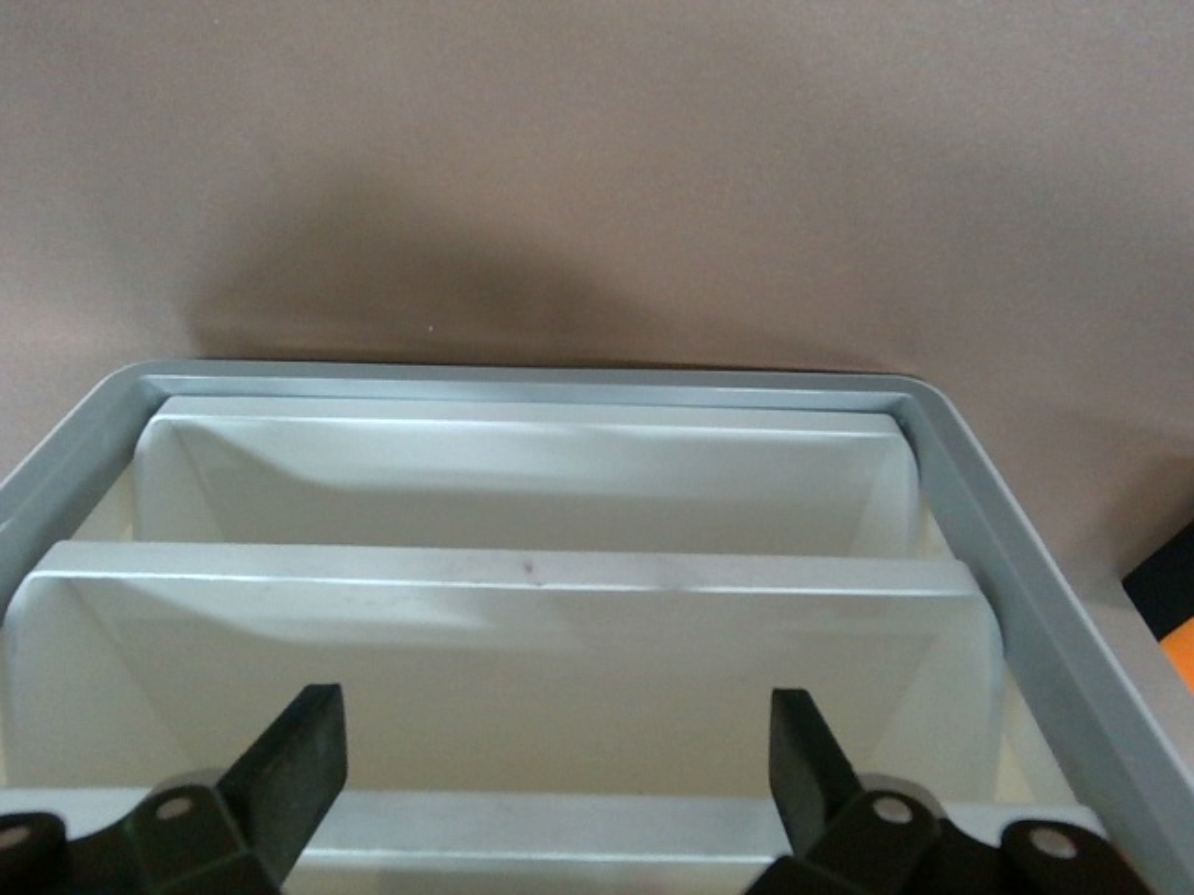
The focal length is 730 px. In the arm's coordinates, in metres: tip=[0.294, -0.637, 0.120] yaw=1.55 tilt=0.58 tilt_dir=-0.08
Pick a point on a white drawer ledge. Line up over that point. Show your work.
White drawer ledge: at (504, 569)
Spot straight below the gripper: (567, 614)
Gap right in the image ≈ -0.017 m
Gap up in the image ≈ 0.011 m
Image right, in the arm's axes = (cos(yaw), sin(yaw)) = (cos(1.55), sin(1.55)) = (0.021, 1.000)
Image up, in the arm's axes = (-sin(yaw), cos(yaw)) = (-1.000, 0.021)
Move = gap right × image right + gap up × image up = -0.017 × (0.021, 1.000) + 0.011 × (-1.000, 0.021) = (-0.011, -0.017) m
New position = tip + move = (0.294, -0.637) + (-0.011, -0.017) = (0.283, -0.654) m
Length of the move = √((-0.011)² + (-0.017)²) = 0.02025 m
Lined up before the move (within 0.02 m)? 0.02025 ≥ 0.02, so no
